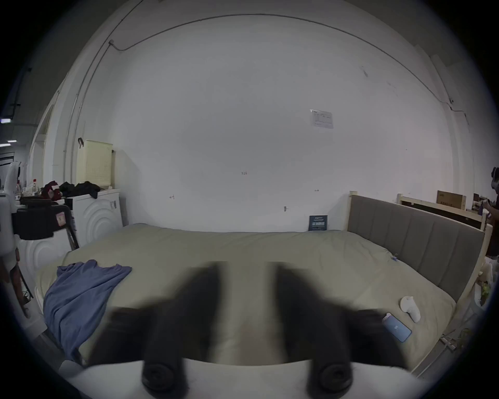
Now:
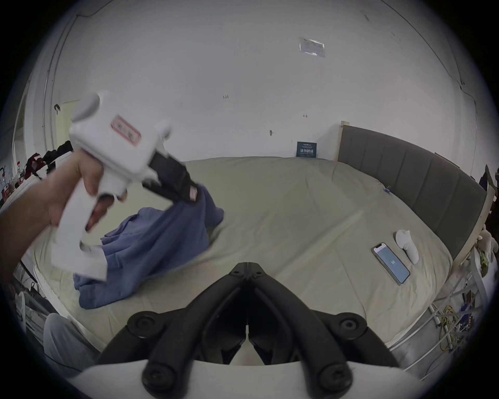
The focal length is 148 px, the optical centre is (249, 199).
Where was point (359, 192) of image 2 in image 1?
[368, 266]
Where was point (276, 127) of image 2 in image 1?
[290, 203]
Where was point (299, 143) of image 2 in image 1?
[311, 217]
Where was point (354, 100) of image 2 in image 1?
[360, 167]
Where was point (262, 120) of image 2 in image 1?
[277, 196]
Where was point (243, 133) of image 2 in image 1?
[260, 208]
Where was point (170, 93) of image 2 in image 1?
[192, 162]
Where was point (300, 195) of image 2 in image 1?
[316, 279]
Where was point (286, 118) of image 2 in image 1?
[300, 194]
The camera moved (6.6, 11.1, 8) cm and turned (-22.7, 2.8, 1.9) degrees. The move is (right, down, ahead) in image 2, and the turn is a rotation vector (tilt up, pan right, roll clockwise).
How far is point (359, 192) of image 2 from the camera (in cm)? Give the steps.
Match in image 1: (368, 266)
Lens distortion: too large to triangulate
Depth by eye ≈ 55.3 cm
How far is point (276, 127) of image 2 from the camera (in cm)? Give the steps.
Match in image 1: (290, 203)
Lens distortion: too large to triangulate
Depth by eye ≈ 102.6 cm
